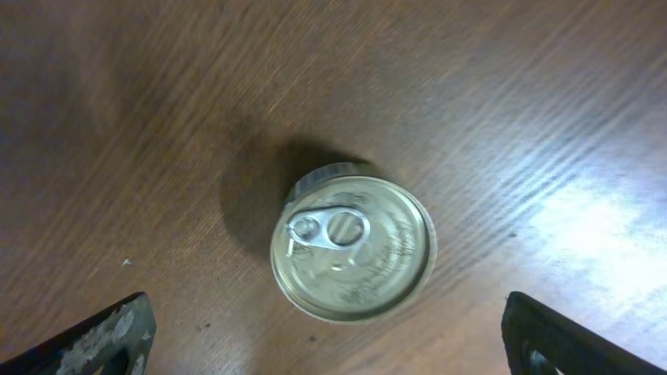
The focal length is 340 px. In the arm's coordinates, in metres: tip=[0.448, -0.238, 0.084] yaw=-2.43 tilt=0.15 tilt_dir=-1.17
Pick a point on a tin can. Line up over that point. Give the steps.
Tin can: at (355, 246)
Spot straight below the gripper: (324, 229)
Offset right in the image ≈ 0.014 m
Offset up in the image ≈ -0.010 m
Image right, in the arm's axes = (cos(yaw), sin(yaw)) = (cos(-2.43), sin(-2.43)) = (-0.757, -0.653)
Image up, in the arm's axes = (-sin(yaw), cos(yaw)) = (0.653, -0.757)
Move = offset right * image right + offset up * image up = 0.014 * (-0.757, -0.653) + (-0.010) * (0.653, -0.757) = (-0.017, -0.002) m
Goal = tip + move = (0.448, -0.238) + (-0.017, -0.002) = (0.431, -0.240) m
Distance to move = sqrt((-0.017)^2 + (-0.002)^2) = 0.017 m
Already lined up (within 0.02 m)? 0.017 < 0.02, so yes
